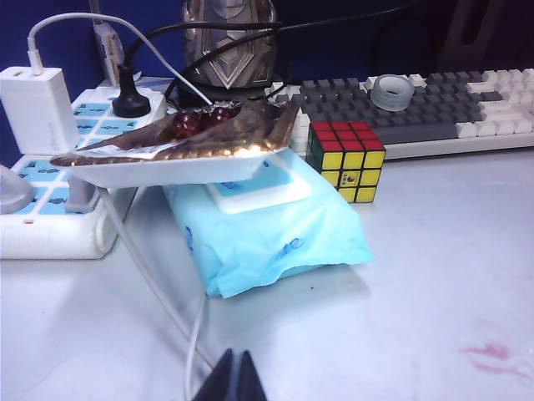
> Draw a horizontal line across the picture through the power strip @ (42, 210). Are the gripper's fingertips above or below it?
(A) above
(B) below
(B) below
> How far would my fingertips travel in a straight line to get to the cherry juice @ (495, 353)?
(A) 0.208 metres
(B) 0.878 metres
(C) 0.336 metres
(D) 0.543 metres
(A) 0.208 metres
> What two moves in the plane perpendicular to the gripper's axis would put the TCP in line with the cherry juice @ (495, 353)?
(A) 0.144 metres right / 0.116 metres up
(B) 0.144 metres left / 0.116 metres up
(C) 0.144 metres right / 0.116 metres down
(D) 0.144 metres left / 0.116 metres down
(C) 0.144 metres right / 0.116 metres down
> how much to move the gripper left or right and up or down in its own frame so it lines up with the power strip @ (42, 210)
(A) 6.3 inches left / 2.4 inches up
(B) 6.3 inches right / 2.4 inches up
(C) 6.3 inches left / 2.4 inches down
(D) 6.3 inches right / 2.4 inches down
(C) 6.3 inches left / 2.4 inches down
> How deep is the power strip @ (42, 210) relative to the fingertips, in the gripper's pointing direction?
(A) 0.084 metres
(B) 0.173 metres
(B) 0.173 metres
